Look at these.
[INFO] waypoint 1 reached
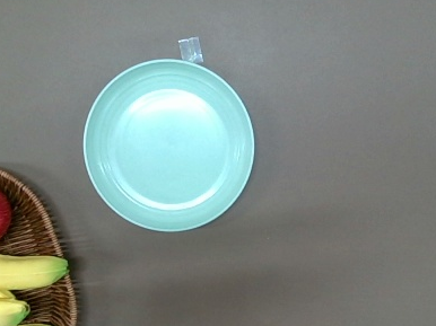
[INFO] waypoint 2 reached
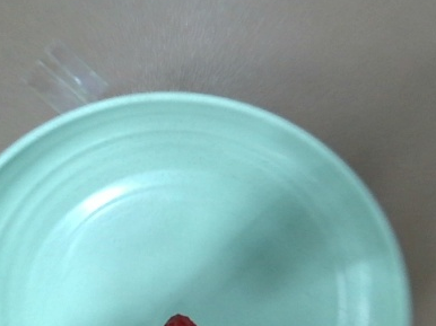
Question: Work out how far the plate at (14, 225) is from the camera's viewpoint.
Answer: 0.176 meters

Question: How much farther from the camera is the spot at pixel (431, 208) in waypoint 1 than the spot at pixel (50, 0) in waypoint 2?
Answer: 0.354 meters

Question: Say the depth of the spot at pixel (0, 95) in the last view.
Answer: 0.188 meters

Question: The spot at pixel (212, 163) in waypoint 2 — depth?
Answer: 0.188 meters

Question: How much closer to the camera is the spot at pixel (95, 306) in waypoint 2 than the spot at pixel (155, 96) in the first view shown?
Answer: 0.330 meters

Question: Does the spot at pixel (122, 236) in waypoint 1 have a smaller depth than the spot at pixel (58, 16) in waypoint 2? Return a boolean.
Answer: false

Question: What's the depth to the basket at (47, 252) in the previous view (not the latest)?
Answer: 0.517 meters

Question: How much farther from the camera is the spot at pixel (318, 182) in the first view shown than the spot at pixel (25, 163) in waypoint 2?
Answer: 0.366 meters

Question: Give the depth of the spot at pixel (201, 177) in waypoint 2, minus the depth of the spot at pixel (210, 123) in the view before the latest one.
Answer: -0.335 meters

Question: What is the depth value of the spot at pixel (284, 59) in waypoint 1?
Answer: 0.524 meters

